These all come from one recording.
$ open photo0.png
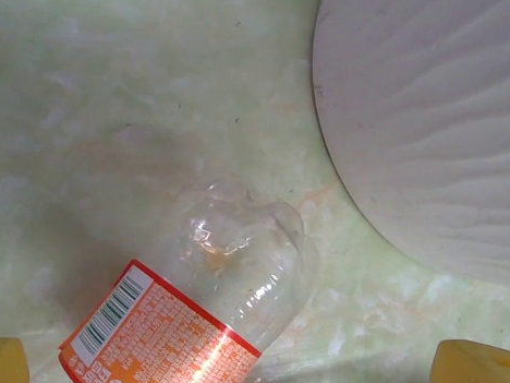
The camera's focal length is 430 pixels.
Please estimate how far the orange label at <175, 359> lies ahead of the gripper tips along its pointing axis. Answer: Around 2.1 cm
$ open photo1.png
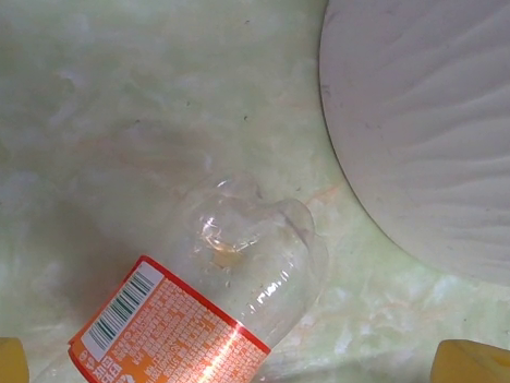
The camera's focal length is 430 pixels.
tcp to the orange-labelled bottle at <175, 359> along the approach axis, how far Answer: Around 2.0 cm
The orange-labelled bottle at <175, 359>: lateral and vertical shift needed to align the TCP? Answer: 1.6 cm left and 3.2 cm down
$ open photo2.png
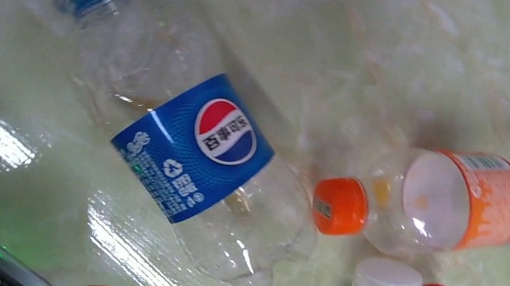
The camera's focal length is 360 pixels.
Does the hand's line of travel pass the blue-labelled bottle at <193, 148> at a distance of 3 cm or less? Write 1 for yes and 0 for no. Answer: 0
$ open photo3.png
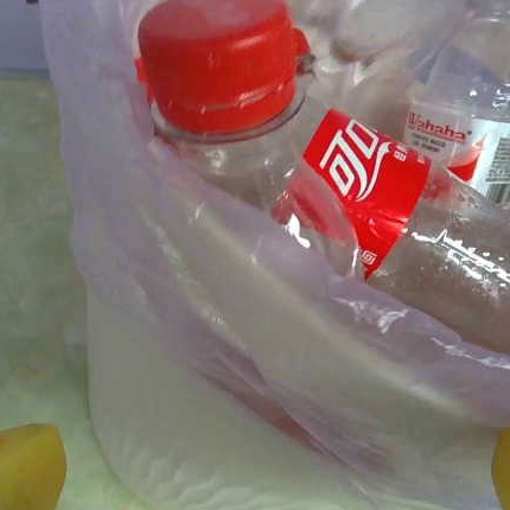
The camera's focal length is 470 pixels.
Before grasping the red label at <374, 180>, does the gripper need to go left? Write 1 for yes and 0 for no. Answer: 0
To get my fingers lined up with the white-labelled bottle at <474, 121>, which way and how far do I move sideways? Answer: 9.6 cm right
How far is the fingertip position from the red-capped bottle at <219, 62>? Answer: Around 7.0 cm
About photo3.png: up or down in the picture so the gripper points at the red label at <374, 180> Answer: Up
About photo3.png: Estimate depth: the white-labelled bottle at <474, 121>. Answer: Around 23.1 cm
